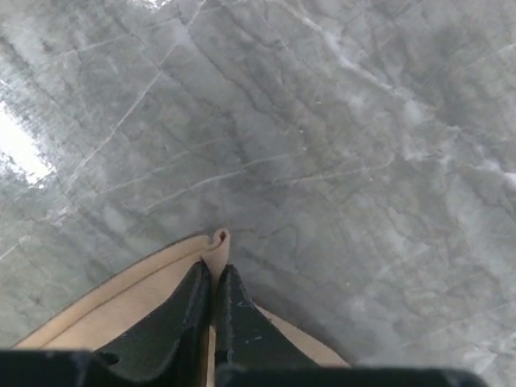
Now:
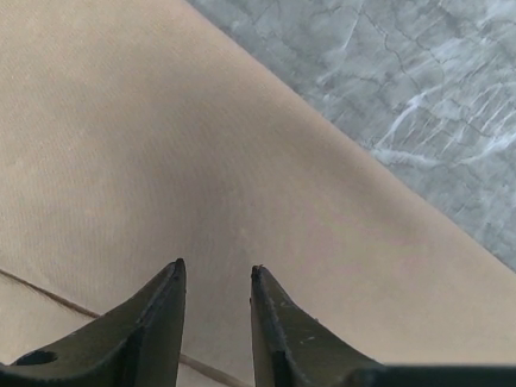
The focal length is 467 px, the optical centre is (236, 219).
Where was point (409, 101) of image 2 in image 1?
out of view
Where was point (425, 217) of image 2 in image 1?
out of view
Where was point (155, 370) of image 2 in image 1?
on the gripper
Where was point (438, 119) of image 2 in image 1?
out of view
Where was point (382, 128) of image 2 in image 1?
out of view
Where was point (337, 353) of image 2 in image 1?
on the gripper
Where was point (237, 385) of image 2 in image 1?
out of view
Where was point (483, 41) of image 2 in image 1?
out of view
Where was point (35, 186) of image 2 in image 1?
out of view
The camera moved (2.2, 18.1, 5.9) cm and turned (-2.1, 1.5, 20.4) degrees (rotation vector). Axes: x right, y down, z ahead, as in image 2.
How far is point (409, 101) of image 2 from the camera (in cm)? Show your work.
Same point in image 1: out of view, so can't triangulate
Depth ≈ 17.1 cm
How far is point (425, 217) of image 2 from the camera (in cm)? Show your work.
Same point in image 1: out of view, so can't triangulate
Depth ≈ 18.9 cm
